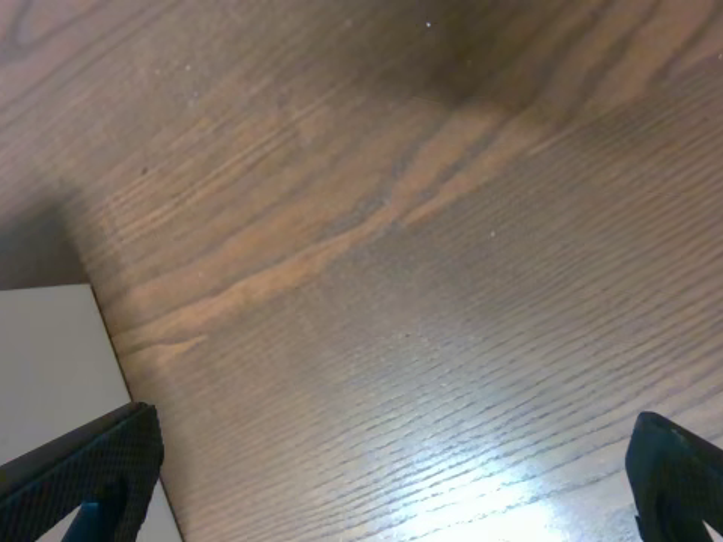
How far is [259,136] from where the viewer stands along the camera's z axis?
0.292 meters

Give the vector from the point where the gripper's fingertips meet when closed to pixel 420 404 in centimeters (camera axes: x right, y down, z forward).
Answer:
(2.8, 3.9, 17.4)

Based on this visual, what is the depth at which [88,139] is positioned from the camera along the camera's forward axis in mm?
330

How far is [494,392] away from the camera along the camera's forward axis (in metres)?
0.257

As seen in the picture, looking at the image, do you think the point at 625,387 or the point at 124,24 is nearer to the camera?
the point at 625,387

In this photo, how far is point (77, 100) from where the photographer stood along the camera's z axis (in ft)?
1.087

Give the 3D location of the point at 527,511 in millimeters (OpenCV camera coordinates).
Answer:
(88, 127, 253)

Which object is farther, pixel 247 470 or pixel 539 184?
pixel 247 470

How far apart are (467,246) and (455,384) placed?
75 mm

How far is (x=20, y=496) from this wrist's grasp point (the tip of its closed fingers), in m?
0.058

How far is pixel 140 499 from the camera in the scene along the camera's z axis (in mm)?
93

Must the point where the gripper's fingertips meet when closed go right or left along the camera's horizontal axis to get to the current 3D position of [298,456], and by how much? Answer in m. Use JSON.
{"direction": "left", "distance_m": 0.041}

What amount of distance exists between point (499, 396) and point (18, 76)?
1.243ft

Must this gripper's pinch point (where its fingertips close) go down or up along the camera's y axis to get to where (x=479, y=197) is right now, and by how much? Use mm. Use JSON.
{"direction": "up", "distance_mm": 73}

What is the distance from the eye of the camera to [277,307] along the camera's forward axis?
0.960 feet

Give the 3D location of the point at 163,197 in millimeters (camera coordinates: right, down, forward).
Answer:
(-124, -46, 314)

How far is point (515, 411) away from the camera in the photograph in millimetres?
254

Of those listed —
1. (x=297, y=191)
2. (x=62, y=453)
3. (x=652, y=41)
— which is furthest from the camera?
(x=297, y=191)

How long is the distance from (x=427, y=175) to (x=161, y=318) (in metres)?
0.189

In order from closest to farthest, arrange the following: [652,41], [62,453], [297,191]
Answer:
[62,453] < [652,41] < [297,191]

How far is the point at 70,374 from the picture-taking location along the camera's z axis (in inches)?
11.49

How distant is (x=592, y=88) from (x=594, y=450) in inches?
7.23

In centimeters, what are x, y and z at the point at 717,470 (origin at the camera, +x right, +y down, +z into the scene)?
(5.2, 2.9, 6.8)

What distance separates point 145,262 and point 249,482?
0.153 m

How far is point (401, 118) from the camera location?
267 millimetres

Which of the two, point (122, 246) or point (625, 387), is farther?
point (122, 246)

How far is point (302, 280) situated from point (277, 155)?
7.5 cm
